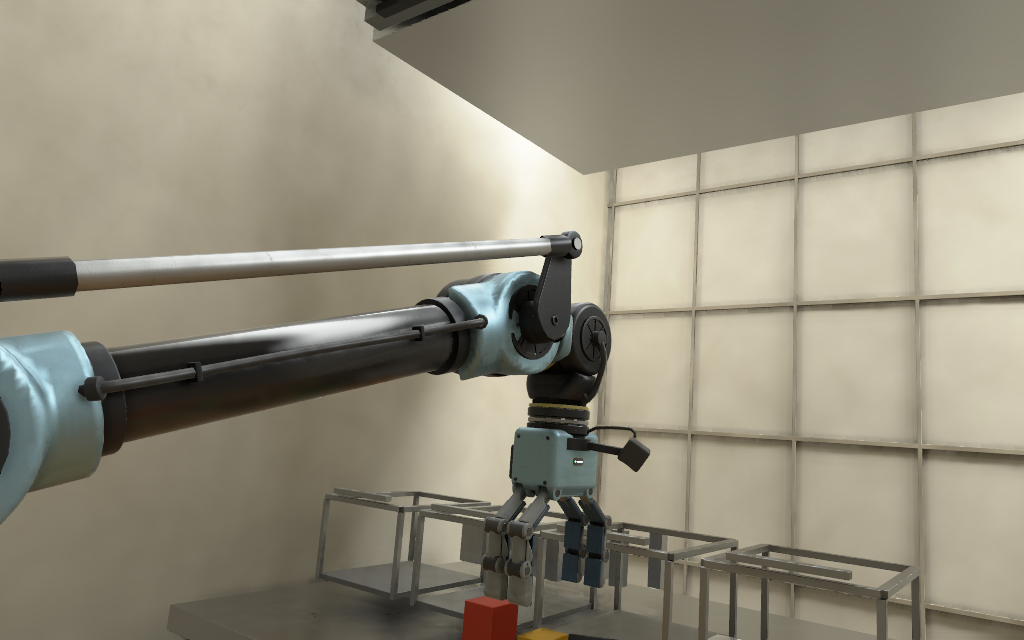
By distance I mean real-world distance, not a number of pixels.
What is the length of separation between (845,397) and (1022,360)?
1.734 ft

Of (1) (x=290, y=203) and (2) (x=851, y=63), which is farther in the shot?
(1) (x=290, y=203)

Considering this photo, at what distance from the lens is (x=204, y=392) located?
0.424 meters

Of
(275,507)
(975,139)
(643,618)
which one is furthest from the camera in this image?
(975,139)

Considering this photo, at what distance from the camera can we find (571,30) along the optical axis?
1.629 meters

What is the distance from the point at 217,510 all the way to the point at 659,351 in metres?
1.869

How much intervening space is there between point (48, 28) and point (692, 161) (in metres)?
2.336

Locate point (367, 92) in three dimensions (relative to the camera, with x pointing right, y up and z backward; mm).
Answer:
(-428, 674, -2092)

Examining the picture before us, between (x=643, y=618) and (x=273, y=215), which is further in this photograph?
(x=273, y=215)

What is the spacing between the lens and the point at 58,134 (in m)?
1.427

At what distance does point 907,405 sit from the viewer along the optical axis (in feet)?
7.799

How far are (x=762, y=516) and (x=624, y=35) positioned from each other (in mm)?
1809

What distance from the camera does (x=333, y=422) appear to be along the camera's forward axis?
6.389ft

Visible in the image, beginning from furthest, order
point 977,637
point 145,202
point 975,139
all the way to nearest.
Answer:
point 975,139 → point 977,637 → point 145,202

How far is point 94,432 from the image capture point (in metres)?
0.367

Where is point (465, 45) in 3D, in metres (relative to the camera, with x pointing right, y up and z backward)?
(-0.114, 0.671, -1.726)

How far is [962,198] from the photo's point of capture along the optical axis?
238.3 cm

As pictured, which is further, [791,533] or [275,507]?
[791,533]

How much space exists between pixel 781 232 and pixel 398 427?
64.93 inches

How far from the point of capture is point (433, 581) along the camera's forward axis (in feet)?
5.384

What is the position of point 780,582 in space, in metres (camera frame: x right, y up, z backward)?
(0.959, -0.938, -2.522)

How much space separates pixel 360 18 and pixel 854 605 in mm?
2459

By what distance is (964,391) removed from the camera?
228.7 centimetres
